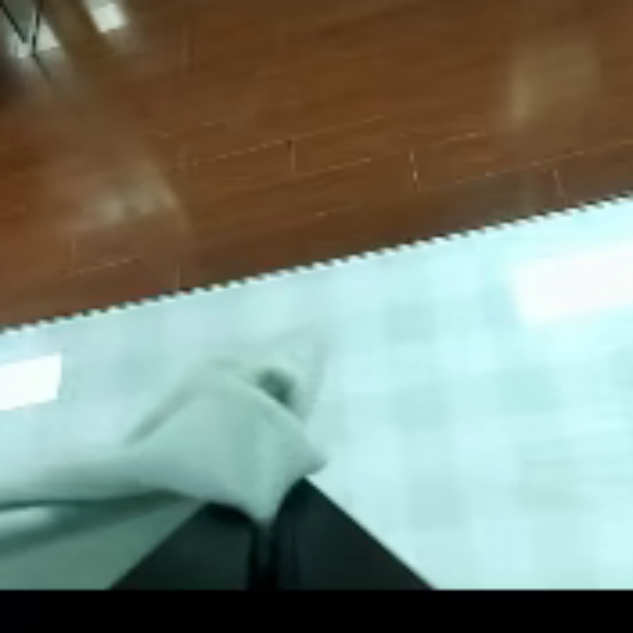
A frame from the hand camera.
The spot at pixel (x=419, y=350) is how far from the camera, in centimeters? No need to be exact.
65 cm
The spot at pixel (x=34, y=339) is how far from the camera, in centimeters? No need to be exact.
74 cm
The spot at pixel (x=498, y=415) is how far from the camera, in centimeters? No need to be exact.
61 cm
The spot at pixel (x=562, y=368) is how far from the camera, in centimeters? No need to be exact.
62 cm
